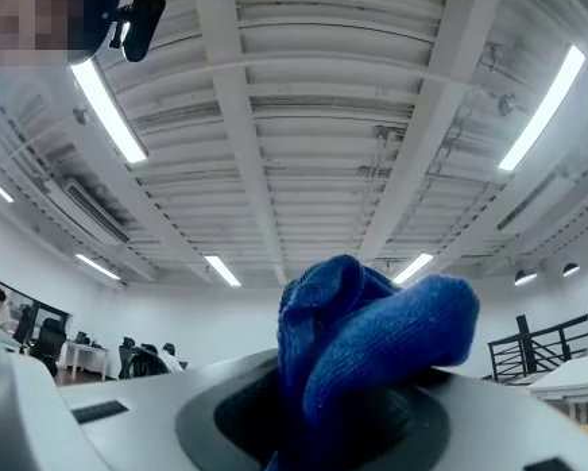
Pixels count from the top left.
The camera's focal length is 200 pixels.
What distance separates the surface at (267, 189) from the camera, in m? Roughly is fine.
around 2.3m
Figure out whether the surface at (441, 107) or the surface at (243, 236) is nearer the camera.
the surface at (441, 107)
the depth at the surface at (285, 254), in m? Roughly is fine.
around 3.7m
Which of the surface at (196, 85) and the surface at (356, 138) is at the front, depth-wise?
the surface at (196, 85)
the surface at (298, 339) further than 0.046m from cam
yes
